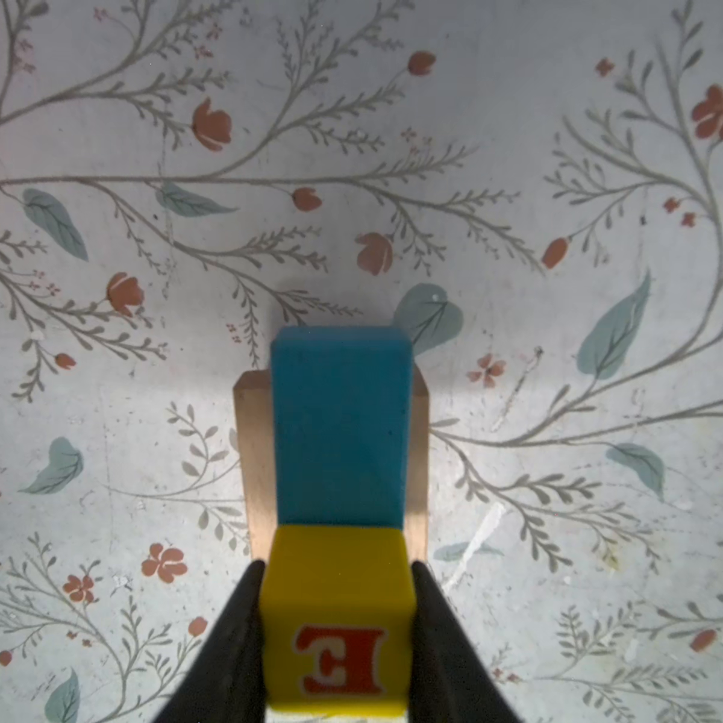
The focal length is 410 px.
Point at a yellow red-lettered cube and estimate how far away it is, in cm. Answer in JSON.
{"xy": [338, 598], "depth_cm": 7.5}
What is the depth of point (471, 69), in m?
0.108
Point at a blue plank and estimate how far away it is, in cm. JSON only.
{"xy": [342, 370], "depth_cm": 8.4}
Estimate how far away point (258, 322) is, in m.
0.127
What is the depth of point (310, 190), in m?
0.117
